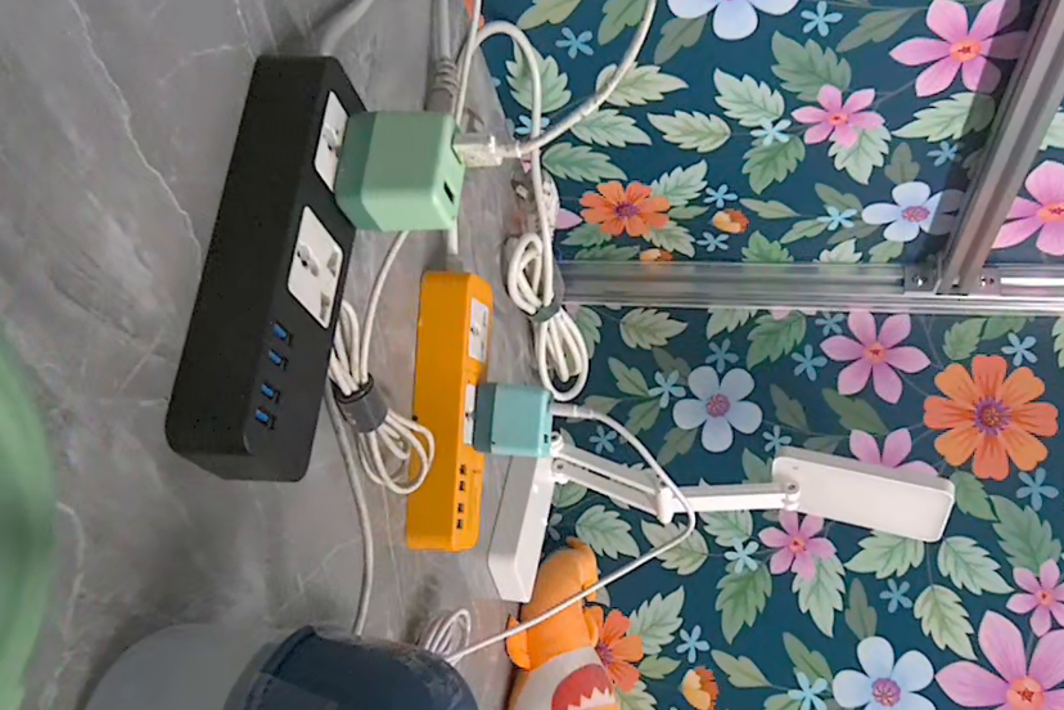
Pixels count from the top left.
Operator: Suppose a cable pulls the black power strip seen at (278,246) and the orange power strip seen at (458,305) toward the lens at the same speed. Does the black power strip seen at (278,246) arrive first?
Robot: yes
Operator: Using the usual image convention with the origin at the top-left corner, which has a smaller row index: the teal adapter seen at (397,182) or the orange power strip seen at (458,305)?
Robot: the teal adapter
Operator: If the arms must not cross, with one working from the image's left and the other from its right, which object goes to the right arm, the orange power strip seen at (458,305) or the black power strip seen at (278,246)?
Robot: the orange power strip
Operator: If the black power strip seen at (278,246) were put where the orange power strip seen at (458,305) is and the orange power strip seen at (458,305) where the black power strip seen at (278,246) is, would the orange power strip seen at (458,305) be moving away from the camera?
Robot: no
